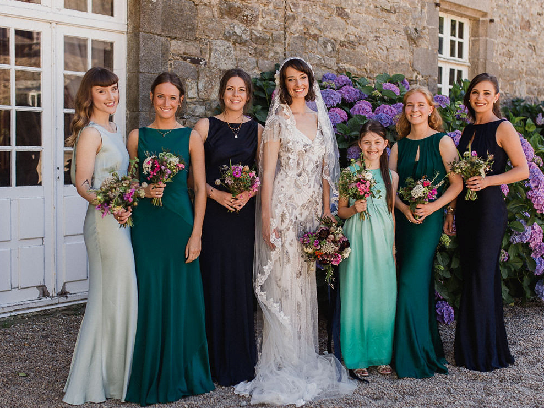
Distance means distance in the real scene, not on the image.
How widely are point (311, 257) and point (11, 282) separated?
2.80m

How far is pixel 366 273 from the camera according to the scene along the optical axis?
371 centimetres

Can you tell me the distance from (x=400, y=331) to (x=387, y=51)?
483 cm

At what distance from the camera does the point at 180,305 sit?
343cm

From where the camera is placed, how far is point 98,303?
3.32m

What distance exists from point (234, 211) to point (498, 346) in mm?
2053

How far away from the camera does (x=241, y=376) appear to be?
3.59 meters

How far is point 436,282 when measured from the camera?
15.5 ft

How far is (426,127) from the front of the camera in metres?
3.90

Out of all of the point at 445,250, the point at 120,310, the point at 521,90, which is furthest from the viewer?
the point at 521,90

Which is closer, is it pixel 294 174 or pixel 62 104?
pixel 294 174

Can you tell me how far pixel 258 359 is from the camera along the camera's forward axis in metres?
3.70

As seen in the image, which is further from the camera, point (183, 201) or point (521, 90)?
point (521, 90)

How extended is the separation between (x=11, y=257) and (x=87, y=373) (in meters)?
2.06

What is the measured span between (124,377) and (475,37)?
8.08m

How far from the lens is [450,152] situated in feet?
12.4

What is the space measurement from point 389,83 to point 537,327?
9.74ft

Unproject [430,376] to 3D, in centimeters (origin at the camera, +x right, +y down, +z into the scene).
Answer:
(102, 111, 369)

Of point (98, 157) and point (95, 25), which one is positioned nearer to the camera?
point (98, 157)

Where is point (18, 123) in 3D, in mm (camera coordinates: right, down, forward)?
(-2117, -676, 4929)

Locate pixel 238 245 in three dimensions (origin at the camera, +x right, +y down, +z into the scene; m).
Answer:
(-0.21, 0.26, 3.63)

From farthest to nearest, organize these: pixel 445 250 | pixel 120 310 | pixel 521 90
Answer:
pixel 521 90
pixel 445 250
pixel 120 310

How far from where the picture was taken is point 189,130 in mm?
3516
